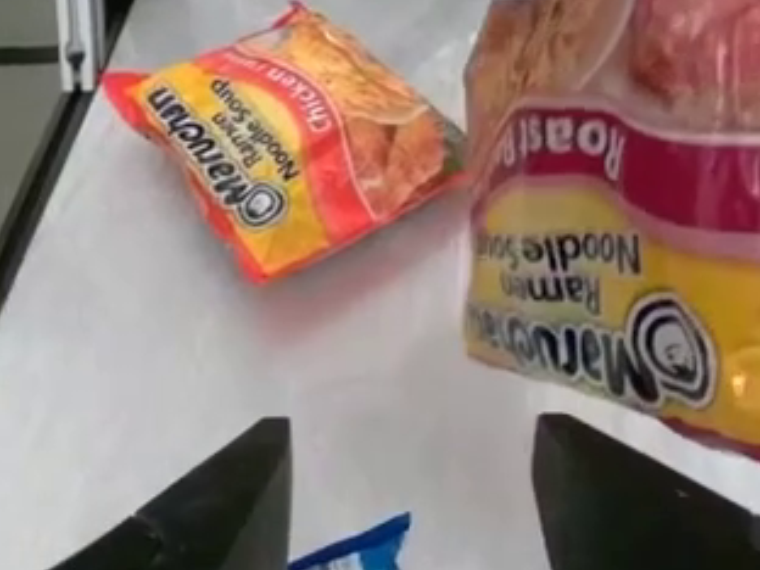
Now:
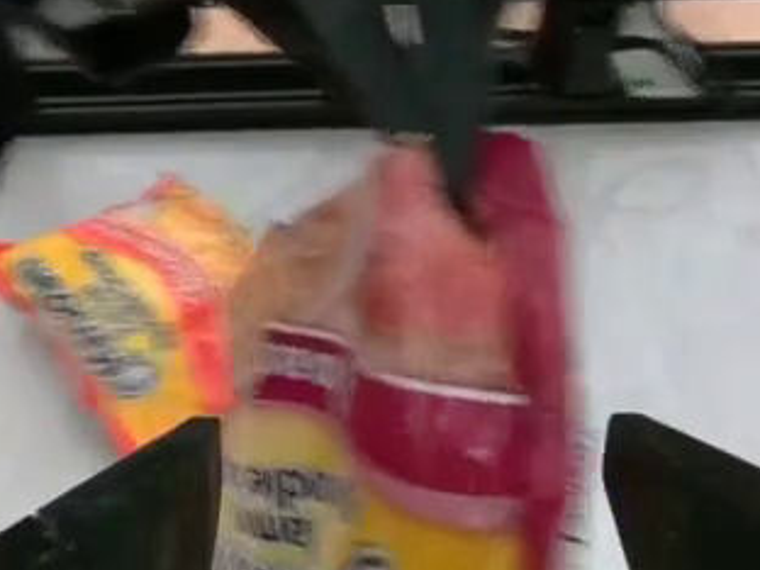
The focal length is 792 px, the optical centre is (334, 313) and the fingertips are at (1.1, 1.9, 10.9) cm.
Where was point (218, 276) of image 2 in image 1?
[342, 104]
